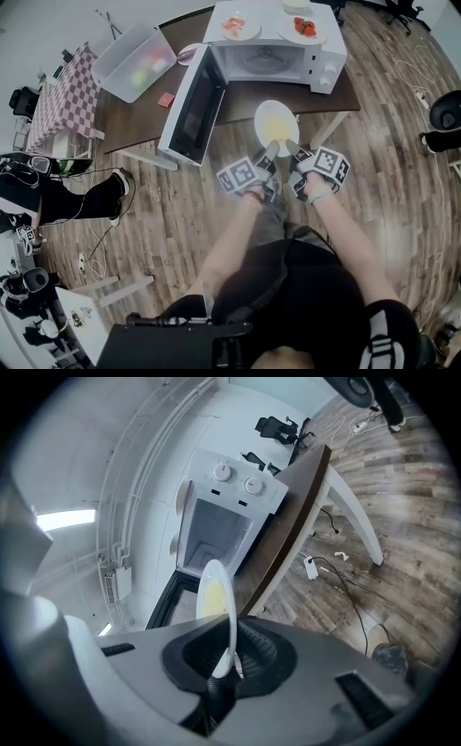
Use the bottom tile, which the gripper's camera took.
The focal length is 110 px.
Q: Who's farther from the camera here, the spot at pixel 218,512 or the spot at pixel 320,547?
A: spot at pixel 320,547
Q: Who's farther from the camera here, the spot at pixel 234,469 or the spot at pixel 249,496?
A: spot at pixel 249,496
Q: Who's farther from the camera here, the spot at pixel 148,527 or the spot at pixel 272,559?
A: spot at pixel 148,527
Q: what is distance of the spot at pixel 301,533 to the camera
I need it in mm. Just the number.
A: 209
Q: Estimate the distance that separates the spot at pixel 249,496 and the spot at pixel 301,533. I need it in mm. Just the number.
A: 147
